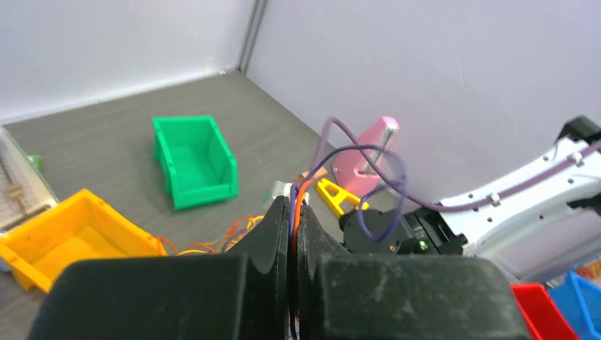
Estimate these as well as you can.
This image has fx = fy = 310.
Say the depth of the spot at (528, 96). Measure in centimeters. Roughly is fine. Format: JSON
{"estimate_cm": 62}
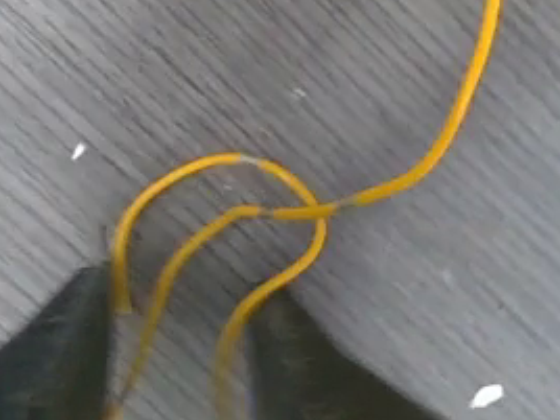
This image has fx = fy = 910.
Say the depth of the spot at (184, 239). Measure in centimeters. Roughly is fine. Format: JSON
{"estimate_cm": 15}
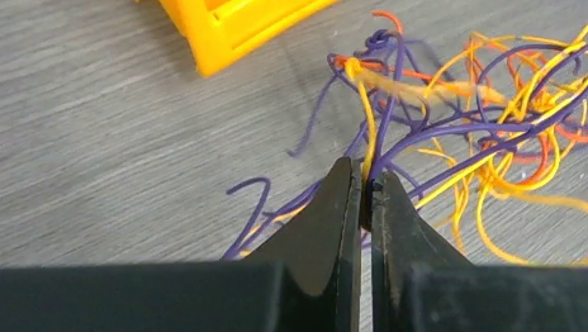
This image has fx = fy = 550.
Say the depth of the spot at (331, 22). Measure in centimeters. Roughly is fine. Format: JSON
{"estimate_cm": 30}
